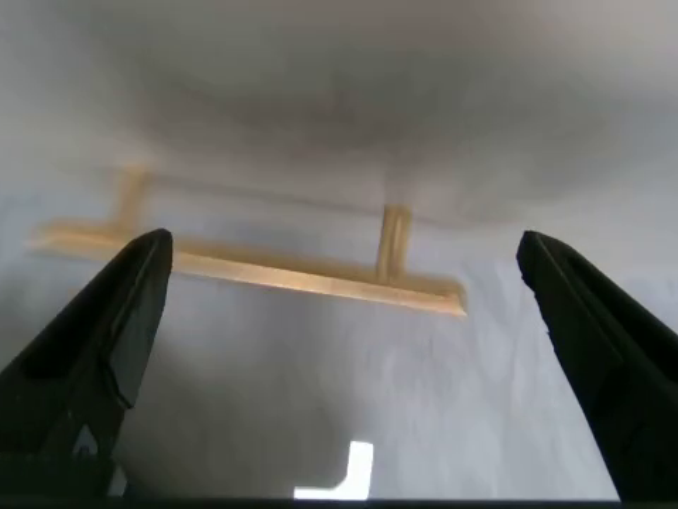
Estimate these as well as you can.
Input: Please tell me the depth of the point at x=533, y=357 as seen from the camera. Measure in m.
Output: It's 0.525 meters away.
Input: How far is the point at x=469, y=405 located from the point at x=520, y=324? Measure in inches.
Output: Best guess: 4.2 inches.
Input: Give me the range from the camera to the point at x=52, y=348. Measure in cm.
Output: Its depth is about 8.7 centimeters.
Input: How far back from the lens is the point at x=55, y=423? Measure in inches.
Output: 2.8 inches or so.
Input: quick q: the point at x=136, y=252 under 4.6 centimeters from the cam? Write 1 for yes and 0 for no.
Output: 0
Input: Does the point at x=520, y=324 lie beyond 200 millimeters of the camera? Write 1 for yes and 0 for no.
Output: 1
